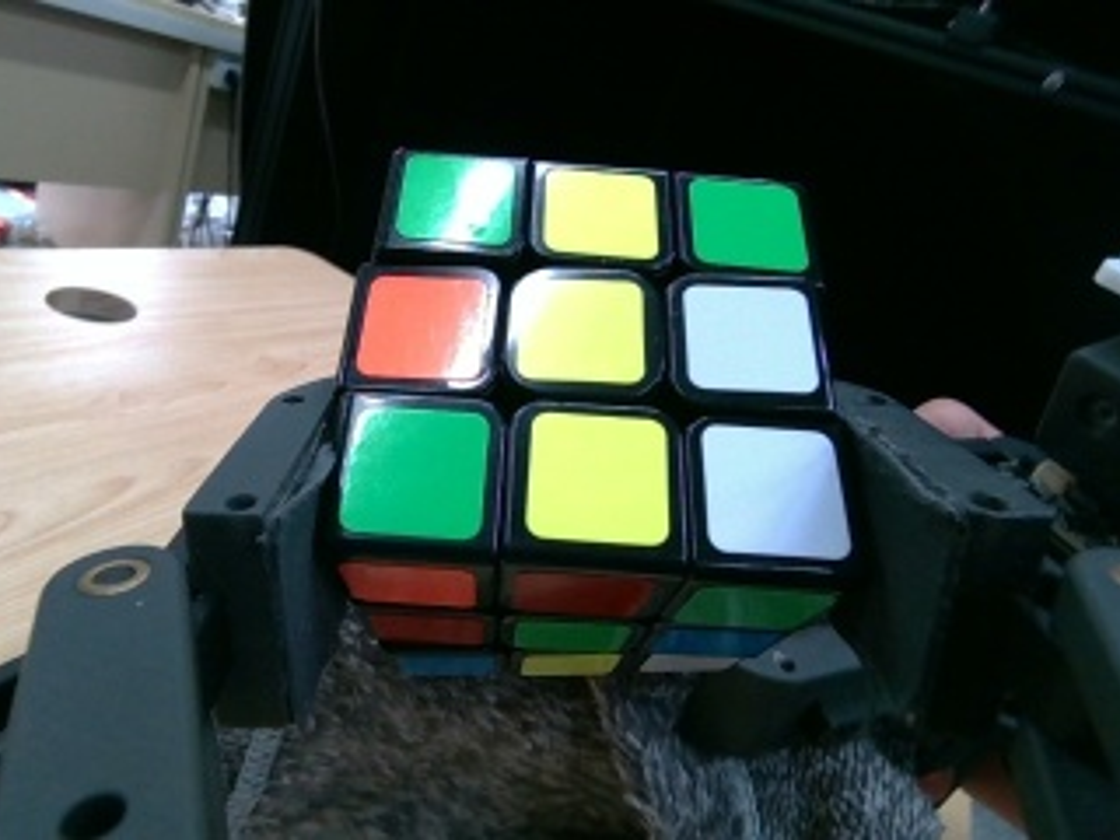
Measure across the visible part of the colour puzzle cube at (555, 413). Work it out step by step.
Real span ≈ 6.0 cm
Edge pixels: (337, 413), (834, 413)
Span in pixels = 834 - 337 = 497 px
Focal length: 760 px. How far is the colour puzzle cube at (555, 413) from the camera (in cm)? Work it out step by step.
Distance = focal length × real span / span in pixels = 760 × 6.0 / 497 = 9.2 cm
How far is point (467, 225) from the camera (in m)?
0.104
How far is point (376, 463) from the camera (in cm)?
8.8
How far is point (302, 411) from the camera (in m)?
0.094
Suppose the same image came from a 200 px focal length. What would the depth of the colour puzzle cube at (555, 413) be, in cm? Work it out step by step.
Distance = focal length × real span / span in pixels = 200 × 6.0 / 497 = 2.4 cm
